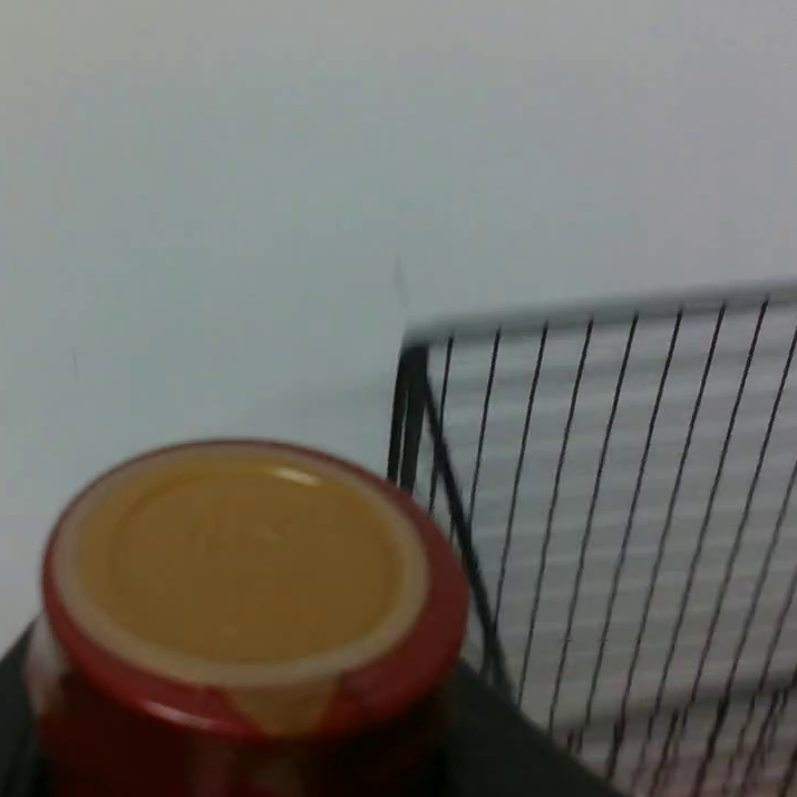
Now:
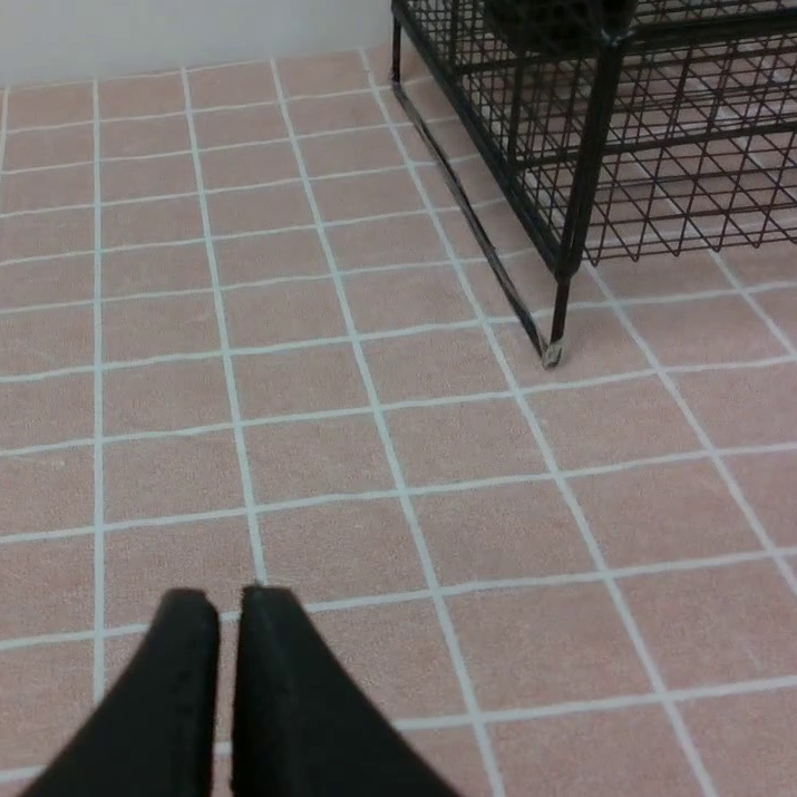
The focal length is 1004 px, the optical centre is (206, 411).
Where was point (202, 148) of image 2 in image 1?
out of view
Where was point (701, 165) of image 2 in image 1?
out of view
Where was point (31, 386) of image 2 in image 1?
out of view
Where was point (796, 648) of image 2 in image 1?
out of view
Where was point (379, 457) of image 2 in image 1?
out of view
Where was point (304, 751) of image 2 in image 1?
on the gripper
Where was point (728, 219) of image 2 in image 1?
out of view
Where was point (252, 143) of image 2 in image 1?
out of view
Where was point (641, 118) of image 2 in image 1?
out of view
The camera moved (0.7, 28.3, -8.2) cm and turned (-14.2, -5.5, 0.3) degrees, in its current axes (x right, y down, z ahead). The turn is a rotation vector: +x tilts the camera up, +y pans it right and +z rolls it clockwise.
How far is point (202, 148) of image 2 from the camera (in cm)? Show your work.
Same point in image 1: out of view, so can't triangulate
Depth ~ 51.2 cm
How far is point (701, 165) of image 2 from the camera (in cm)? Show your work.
Same point in image 1: out of view, so can't triangulate
Depth ~ 45.4 cm
